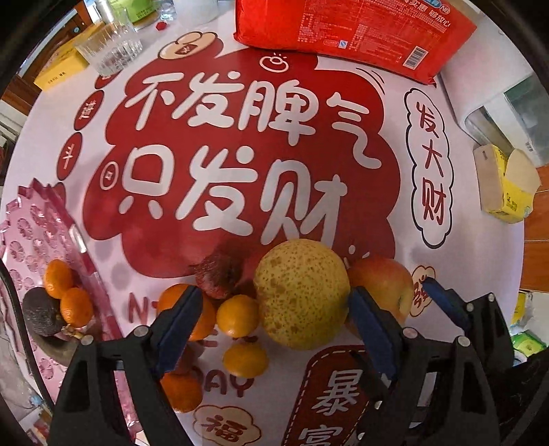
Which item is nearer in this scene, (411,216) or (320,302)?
(320,302)

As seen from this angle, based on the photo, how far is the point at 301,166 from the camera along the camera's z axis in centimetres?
17.8

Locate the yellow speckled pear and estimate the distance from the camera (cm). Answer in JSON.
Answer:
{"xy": [302, 295], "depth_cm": 10.8}

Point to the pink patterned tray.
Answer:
(37, 233)

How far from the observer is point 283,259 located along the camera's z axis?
0.395 ft

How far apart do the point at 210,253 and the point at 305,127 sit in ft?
0.471

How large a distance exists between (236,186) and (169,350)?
0.445 ft

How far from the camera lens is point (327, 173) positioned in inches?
7.09

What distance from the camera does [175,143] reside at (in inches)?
6.71

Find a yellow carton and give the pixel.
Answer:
[504,185]

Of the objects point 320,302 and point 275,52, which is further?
point 275,52

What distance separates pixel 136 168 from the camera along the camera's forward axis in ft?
0.545

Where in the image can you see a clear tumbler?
(109,48)

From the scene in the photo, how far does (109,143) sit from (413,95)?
385mm

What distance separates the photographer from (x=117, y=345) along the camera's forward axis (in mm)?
59

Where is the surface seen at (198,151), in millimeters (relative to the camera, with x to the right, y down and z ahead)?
(-67, -73, 172)

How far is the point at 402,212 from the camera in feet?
0.607

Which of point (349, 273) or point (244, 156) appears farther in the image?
point (244, 156)

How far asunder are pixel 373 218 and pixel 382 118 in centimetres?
11.9

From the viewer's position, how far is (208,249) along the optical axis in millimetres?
169

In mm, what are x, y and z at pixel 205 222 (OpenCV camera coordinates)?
(-57, -8, 170)
